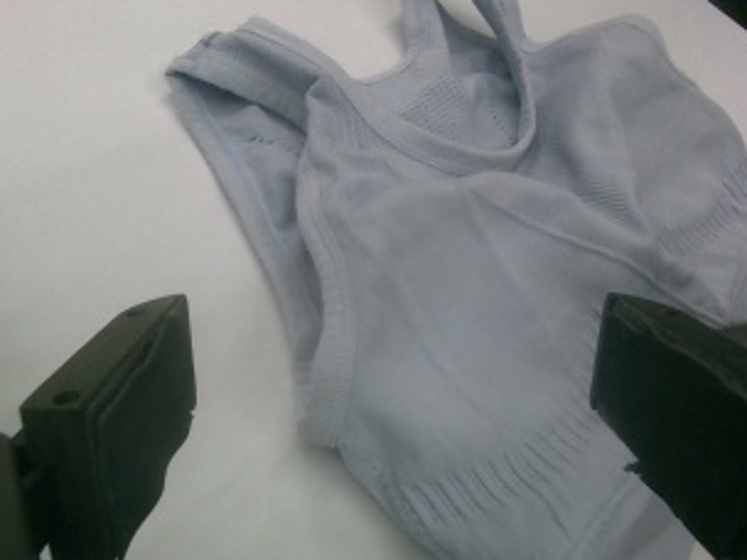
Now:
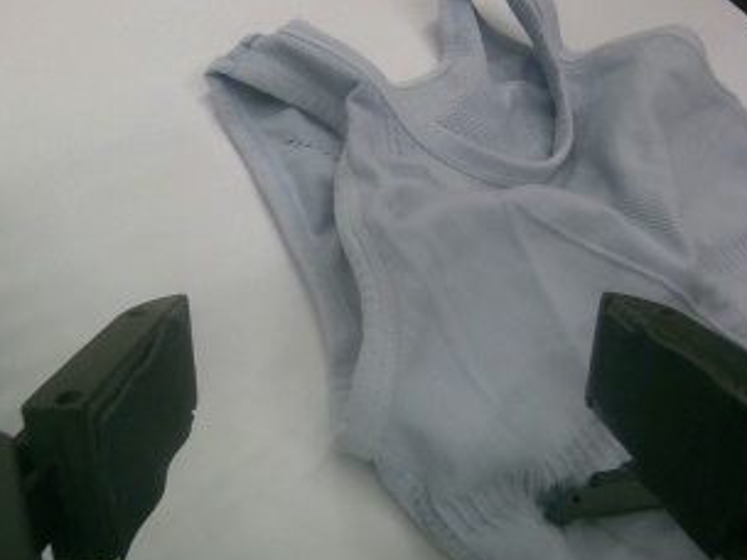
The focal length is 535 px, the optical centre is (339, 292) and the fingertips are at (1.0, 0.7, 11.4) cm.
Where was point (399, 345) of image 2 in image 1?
[358, 329]
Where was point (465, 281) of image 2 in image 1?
[425, 266]
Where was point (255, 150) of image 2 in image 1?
[217, 148]
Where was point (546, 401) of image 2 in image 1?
[518, 382]
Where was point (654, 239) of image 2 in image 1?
[613, 220]
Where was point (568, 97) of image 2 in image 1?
[531, 86]
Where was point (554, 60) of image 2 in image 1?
[515, 50]
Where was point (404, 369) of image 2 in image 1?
[364, 353]
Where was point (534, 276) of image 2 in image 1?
[496, 260]
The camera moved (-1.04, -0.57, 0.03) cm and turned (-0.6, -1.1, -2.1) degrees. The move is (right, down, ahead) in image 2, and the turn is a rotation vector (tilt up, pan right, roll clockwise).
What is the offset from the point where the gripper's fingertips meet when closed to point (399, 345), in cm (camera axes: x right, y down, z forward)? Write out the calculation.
In image 1: (358, 329)
Lens distortion: small
Corrected for the turn = (358, 329) rotated by (0.6, 1.1, 2.1) degrees = (367, 324)
Disparity in x = 367 - 399 = -32 px
Pixels from centre = 367 - 339 = 28 px
Depth = (focal length * move right - pixels from centre * move ahead) / disparity = (535 * (-1.04) - 28 * 0.03) / (-32) = (-556.4 - 0.84) / (-32) = -557.24 / (-32) = 17.4 cm
Right of the camera = (x - centre x) * depth / focal length = (399 - 339) * 17.4 / 535 = 2.0 cm
Down from the camera = (y - centre y) * depth / focal length = (345 - 292) * 17.4 / 535 = 1.7 cm
From the fingertips = (right, down, depth) - fingertips = (2.0, 1.7, 17.4) - (1.0, 0.7, 11.4) = (1.0, 1.0, 6.0) cm
Between the fingers? no
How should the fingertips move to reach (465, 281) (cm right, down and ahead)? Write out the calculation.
In image 1: (425, 266)
Lens distortion: small
Corrected for the turn = (425, 266) rotated by (0.6, 1.1, 2.1) degrees = (437, 264)
Disparity in x = 437 - 465 = -28 px
Pixels from centre = 437 - 339 = 98 px
Depth = (focal length * move right - pixels from centre * move ahead) / disparity = (535 * (-1.04) - 98 * 0.03) / (-28) = (-556.4 - 2.94) / (-28) = -559.34 / (-28) = 20.0 cm
Right of the camera = (x - centre x) * depth / focal length = (465 - 339) * 20.0 / 535 = 4.7 cm
Down from the camera = (y - centre y) * depth / focal length = (281 - 292) * 20.0 / 535 = -0.4 cm
From the fingertips = (right, down, depth) - fingertips = (4.7, -0.4, 20.0) - (1.0, 0.7, 11.4) = (3.7, -1.1, 8.6) cm
Between the fingers? no
